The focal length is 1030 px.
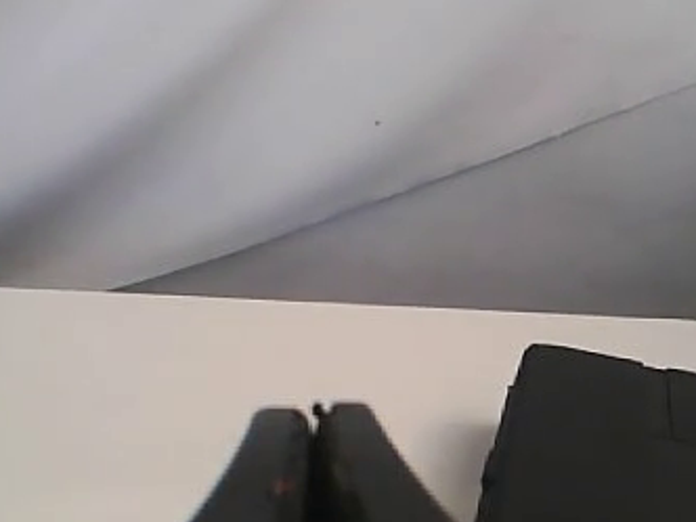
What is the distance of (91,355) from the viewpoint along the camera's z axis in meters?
0.616

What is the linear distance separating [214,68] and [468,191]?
0.270m

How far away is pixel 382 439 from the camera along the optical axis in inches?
4.17

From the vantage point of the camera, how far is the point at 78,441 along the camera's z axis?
0.530 m

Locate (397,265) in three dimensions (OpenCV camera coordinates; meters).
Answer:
(0.048, 0.004, 1.016)

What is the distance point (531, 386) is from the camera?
51.8 cm

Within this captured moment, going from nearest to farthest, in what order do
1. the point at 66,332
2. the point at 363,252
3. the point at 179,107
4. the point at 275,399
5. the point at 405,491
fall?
1. the point at 405,491
2. the point at 275,399
3. the point at 66,332
4. the point at 179,107
5. the point at 363,252

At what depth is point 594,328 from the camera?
29.13 inches

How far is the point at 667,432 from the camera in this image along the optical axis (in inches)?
19.22

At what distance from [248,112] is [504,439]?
0.528 m

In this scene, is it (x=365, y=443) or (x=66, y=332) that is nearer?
(x=365, y=443)

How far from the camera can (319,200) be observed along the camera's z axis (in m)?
0.974

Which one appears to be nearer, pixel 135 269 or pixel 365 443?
pixel 365 443

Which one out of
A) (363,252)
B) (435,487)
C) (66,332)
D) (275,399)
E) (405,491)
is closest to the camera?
(405,491)

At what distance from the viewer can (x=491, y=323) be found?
28.33 inches

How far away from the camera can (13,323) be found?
0.642 m

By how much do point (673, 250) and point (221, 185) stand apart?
0.457m

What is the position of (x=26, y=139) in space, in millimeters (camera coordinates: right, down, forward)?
(-286, -108, 904)

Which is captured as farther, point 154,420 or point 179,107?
point 179,107

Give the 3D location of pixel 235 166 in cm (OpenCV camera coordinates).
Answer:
(-10.4, -8.7, 94.7)

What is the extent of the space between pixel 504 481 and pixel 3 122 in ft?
2.057

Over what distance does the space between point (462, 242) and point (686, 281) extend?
240mm

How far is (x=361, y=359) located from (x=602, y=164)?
452mm
